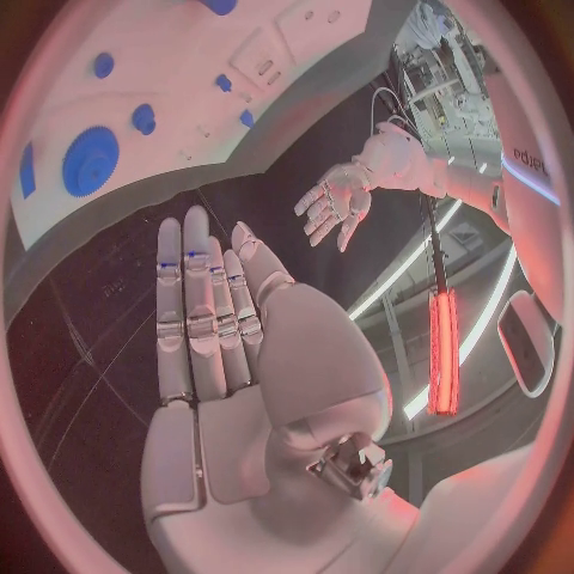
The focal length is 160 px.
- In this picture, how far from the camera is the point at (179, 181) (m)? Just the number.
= 0.21
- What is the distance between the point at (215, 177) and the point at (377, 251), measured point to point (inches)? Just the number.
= 47
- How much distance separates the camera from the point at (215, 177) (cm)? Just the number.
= 32
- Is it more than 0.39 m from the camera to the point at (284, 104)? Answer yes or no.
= No
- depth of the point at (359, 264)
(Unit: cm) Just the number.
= 117
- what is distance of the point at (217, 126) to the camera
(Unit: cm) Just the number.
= 17
